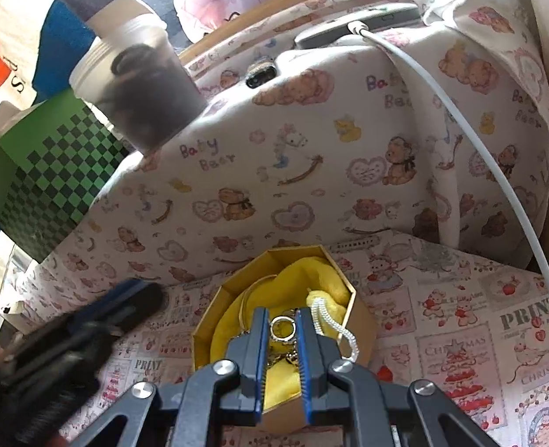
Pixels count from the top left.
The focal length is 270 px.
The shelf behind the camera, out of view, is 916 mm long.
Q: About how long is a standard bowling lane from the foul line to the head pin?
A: About 18.3 metres (60 feet)
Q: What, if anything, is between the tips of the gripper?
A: A small silver-coloured ring is between the gripper's tips.
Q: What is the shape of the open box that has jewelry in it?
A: Octagonal
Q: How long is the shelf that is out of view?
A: The shelf is 916 mm long.
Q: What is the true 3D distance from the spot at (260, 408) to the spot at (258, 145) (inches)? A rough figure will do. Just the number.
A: 6
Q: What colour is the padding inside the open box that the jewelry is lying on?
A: Yellow padding
